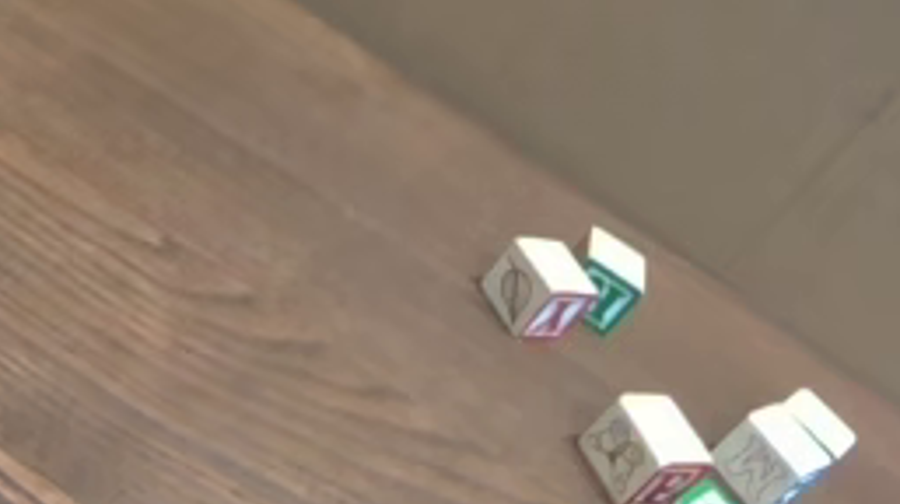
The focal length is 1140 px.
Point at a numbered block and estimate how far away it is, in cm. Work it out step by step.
Position in the image: (534, 285)
Opposite edges: (507, 252), (569, 323)
Size in the image = √((569 − 507)² + (323 − 252)²) = 94 px
Physical size ≈ 3.9 cm
Distance = focal length × physical size ÷ size in the image = 1140 × 3.9 ÷ 94 = 47.3 cm
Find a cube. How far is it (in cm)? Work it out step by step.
Position in the image: (642, 449)
Opposite edges: (603, 483), (685, 422)
Size in the image = √((685 − 603)² + (483 − 422)²) = 102 px
Physical size ≈ 3.8 cm
Distance = focal length × physical size ÷ size in the image = 1140 × 3.8 ÷ 102 = 42.5 cm
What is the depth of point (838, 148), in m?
0.59
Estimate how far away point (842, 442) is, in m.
0.48
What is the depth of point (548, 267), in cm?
47.3
